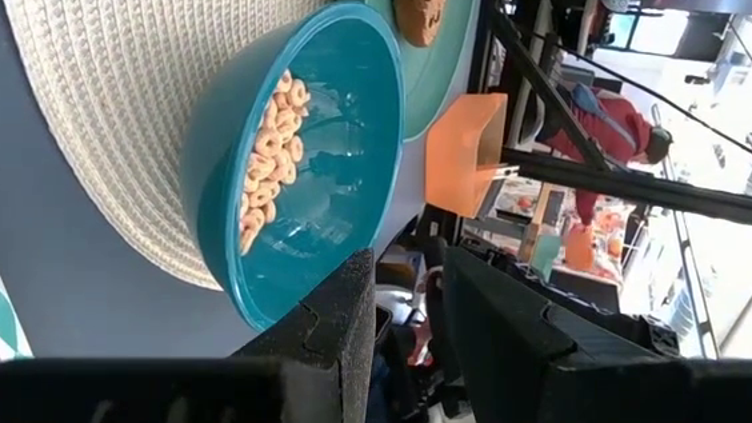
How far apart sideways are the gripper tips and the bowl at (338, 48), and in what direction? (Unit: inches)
1.0 inches to the left
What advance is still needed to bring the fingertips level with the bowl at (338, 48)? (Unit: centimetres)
13.1 centimetres
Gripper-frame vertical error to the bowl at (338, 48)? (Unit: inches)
2.0 inches up
